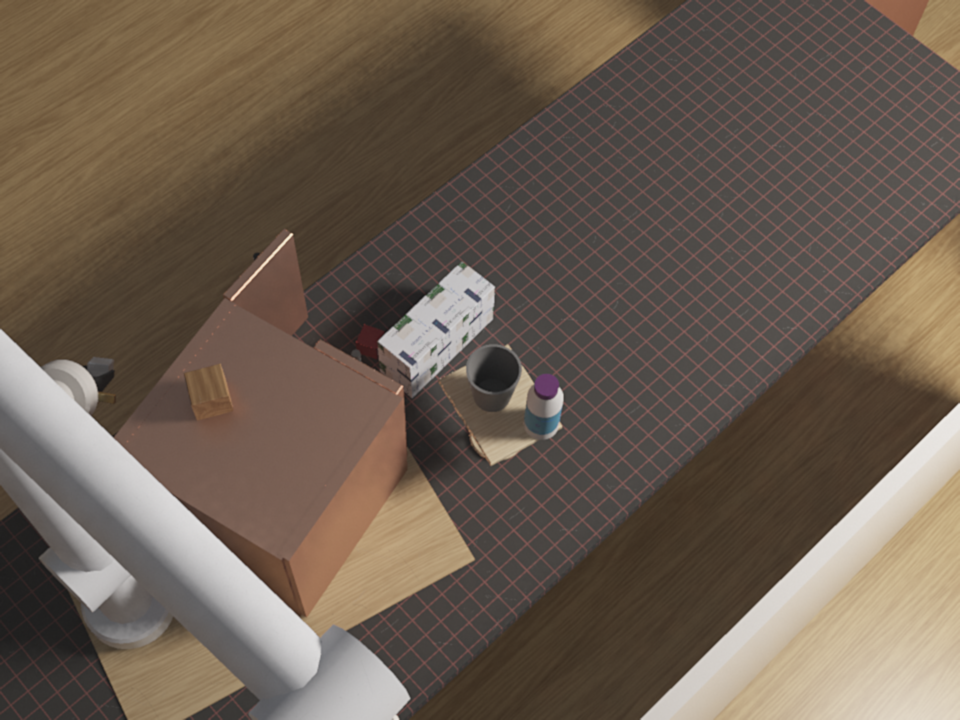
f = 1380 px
Input: Estimate the camera's range to the cup at 493,376.
a: 1.8 m
b: 3.7 m
Output: a
Input: what depth is the bottle at 543,407 at
a: 2.7 m
b: 1.7 m
Output: b
Input: ok so the box at 436,329 and the surface at 652,538, which one is further away from the camera in this shot
a: the surface at 652,538
b: the box at 436,329
Output: a
Input: Compute the depth difference, the surface at 376,220 minus the surface at 356,623.
a: 1.1 m
b: 2.4 m
Output: a
Input: please estimate depth for the surface at 237,469
a: 1.6 m
b: 2.6 m
Output: a
Input: distance the cube at 369,341 and the bottle at 543,407
a: 0.3 m
b: 0.2 m
Output: a
Input: Estimate the distance from the camera to the cube at 369,341.
a: 2.9 m
b: 1.9 m
Output: b
